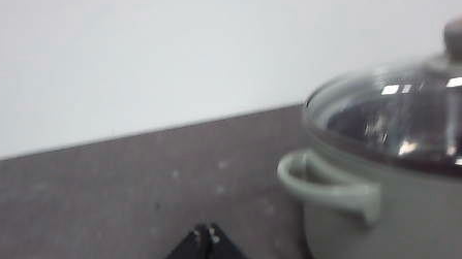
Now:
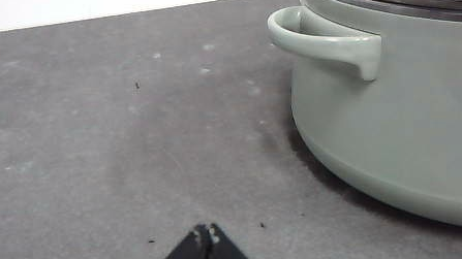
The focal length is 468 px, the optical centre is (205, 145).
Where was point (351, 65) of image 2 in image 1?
[355, 212]
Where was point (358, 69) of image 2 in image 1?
[362, 215]
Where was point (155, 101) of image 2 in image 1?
[175, 223]
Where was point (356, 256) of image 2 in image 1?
out of view
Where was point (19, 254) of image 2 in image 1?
out of view
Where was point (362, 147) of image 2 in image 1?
out of view
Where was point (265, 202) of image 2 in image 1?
out of view
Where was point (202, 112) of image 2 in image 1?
hidden
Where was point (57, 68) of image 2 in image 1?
[82, 190]
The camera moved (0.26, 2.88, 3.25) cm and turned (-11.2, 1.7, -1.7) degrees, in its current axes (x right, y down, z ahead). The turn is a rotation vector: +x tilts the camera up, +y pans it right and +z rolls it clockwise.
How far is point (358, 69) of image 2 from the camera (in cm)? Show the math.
In image 1: (362, 215)
Lens distortion: small
With the camera's turn undone = (362, 215) rotated by (11.2, -1.7, 1.7) degrees = (344, 127)
Shift in y = 127 - 69 = 58 px
Pixels from centre = 127 - 145 = -18 px
Depth = (focal length * move down - pixels from centre * move ahead) / shift = (468 * 2.88 - (-18) * 3.25) / 58 = (1347.84 - (-58.5)) / 58 = 1406.34 / 58 = 24.2 cm
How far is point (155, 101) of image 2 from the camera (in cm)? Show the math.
In image 1: (175, 223)
Lens distortion: small
With the camera's turn undone = (175, 223) rotated by (11.2, -1.7, 1.7) degrees = (161, 130)
Shift in y = 130 - 101 = 29 px
Pixels from centre = 130 - 145 = -15 px
Depth = (focal length * move down - pixels from centre * move ahead) / shift = (468 * 2.88 - (-15) * 3.25) / 29 = (1347.84 - (-48.75)) / 29 = 1396.59 / 29 = 48.2 cm
